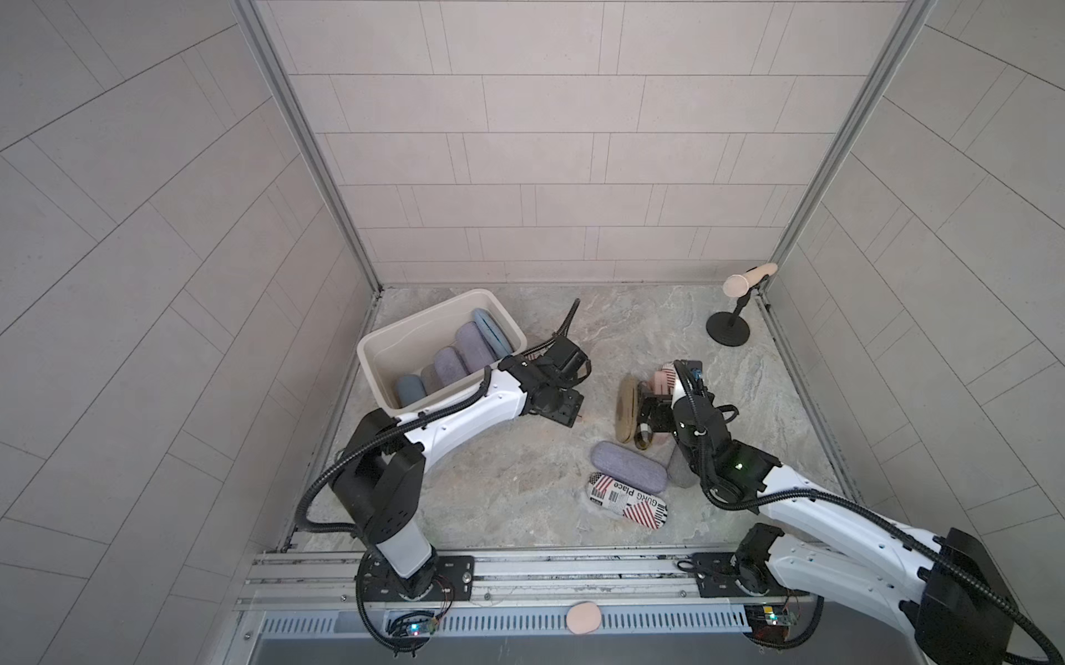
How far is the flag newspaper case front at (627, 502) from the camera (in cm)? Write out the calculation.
Endpoints: (587, 484), (667, 520)
Actual size ≈ 16.5 cm
Size in the image = √((667 - 587)² + (520 - 484)²) = 88 px
Focal length ≈ 410 px
Distance from the camera = focal length · actual size / size in the image = 410 · 16.5 / 88 = 76.9 cm
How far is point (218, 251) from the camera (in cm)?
68.4
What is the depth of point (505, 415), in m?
0.570
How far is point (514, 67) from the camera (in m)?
0.816
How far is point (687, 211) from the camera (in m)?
1.081
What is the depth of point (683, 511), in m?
0.819
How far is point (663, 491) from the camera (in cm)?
83.9
